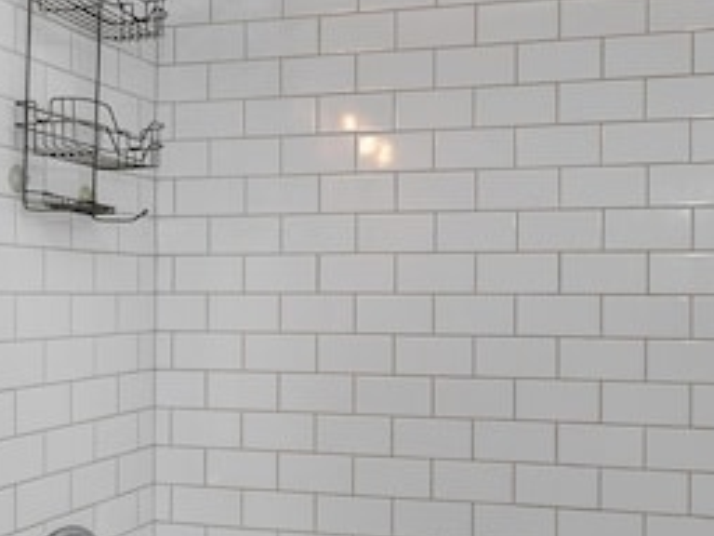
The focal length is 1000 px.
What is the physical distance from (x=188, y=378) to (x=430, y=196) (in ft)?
2.30

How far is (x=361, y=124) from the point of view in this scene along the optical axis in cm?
221

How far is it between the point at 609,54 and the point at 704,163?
295 millimetres

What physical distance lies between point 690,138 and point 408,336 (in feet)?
2.33

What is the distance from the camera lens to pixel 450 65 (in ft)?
7.06

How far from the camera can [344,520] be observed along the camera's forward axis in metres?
2.19

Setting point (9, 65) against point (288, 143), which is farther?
point (288, 143)

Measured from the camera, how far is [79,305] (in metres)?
2.05

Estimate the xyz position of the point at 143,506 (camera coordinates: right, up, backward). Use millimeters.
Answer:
(-486, -545, -2281)

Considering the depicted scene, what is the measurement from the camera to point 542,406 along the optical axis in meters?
2.07

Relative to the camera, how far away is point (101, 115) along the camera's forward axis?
2135 mm

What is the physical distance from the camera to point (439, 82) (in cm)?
216

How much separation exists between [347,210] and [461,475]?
0.63 metres

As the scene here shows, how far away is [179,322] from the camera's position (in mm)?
2323

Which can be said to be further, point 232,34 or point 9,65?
point 232,34

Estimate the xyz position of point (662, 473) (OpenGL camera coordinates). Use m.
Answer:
(0.62, -0.42, -2.00)

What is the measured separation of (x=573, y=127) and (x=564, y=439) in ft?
2.12

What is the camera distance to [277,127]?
2.27m

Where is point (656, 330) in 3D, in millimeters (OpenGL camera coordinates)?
(606, -127, -2000)

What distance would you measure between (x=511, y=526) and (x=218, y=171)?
1022 mm
